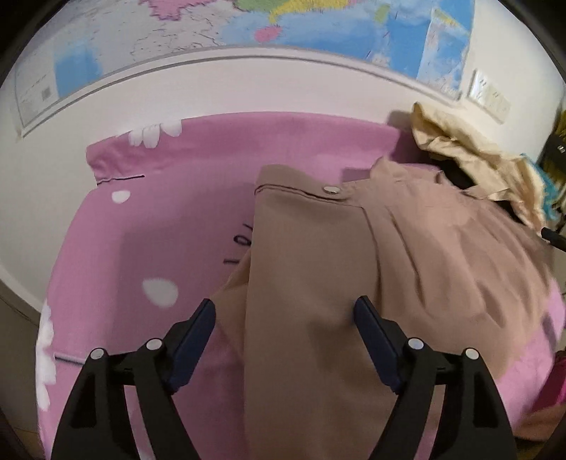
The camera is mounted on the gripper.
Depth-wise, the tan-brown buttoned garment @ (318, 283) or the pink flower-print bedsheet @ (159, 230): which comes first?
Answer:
the tan-brown buttoned garment
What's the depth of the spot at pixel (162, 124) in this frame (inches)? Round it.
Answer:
about 10 inches
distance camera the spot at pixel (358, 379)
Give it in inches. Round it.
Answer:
about 4 inches
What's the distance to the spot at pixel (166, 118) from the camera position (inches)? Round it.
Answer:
about 10 inches
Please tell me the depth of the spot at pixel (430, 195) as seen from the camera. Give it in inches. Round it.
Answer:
about 8 inches
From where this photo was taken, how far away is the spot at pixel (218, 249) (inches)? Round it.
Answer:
about 7 inches
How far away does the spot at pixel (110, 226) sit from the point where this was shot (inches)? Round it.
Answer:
about 7 inches
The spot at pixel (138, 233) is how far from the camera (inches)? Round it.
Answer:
about 7 inches
